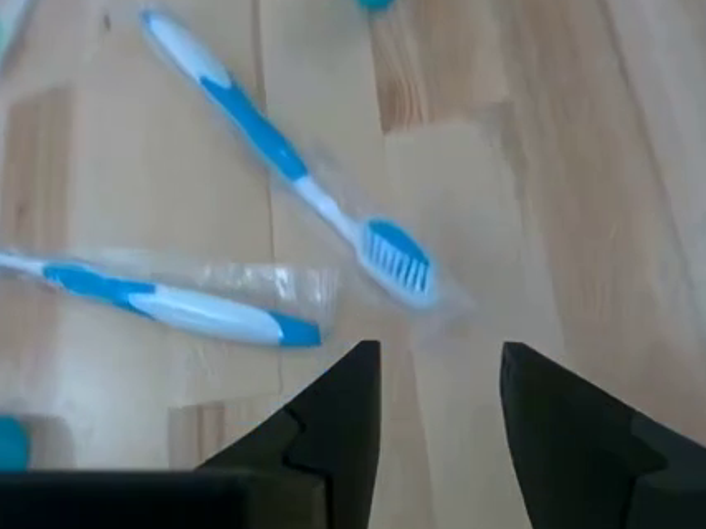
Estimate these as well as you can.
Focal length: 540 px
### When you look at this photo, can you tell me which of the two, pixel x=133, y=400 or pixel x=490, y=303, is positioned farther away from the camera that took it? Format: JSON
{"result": "pixel x=133, y=400"}

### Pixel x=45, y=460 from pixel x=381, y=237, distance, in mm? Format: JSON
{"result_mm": 146}

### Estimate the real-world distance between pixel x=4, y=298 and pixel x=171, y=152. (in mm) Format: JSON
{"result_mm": 92}

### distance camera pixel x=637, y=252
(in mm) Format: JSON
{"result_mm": 142}

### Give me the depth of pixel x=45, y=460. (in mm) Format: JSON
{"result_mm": 197}

